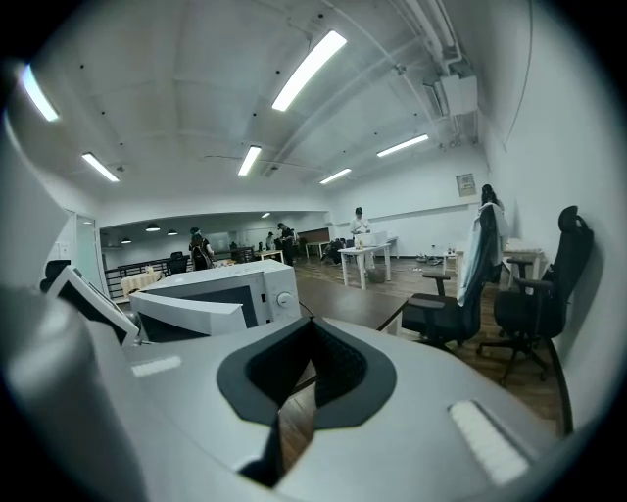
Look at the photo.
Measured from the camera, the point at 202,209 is 12.1 feet away.
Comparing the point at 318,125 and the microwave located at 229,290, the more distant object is the point at 318,125.
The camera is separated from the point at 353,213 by 18.6 feet.
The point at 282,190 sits 17.3 feet from the camera.
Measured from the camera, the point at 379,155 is 10.2 feet away.
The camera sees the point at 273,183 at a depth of 16.5 feet.
